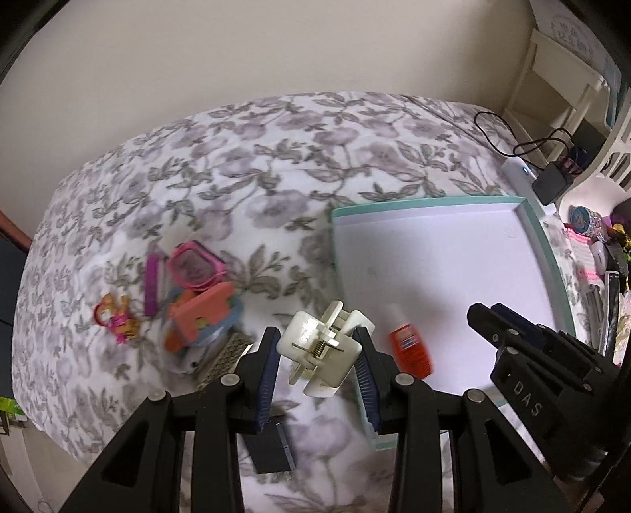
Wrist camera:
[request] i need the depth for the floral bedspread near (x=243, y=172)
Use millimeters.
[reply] 314 millimeters.
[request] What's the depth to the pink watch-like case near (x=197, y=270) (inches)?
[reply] 10.1 inches.
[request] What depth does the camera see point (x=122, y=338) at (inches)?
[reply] 8.1 inches.
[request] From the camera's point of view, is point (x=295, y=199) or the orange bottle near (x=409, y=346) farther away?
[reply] Point (x=295, y=199).
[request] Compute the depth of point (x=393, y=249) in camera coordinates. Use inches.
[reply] 9.9 inches.
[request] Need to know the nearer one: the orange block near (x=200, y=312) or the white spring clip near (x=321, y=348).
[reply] The white spring clip.
